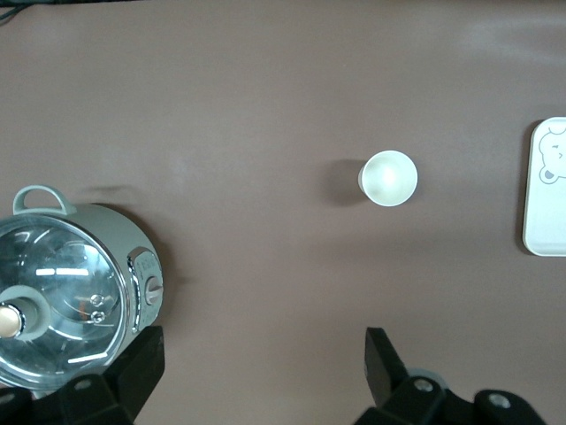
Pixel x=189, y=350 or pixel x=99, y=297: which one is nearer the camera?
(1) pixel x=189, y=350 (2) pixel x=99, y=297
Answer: (2) pixel x=99, y=297
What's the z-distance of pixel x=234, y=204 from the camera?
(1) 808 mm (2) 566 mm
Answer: (2) 566 mm
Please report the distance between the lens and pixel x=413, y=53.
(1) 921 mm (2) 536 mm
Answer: (2) 536 mm
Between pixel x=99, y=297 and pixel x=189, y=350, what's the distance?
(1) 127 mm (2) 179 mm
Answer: (2) 179 mm
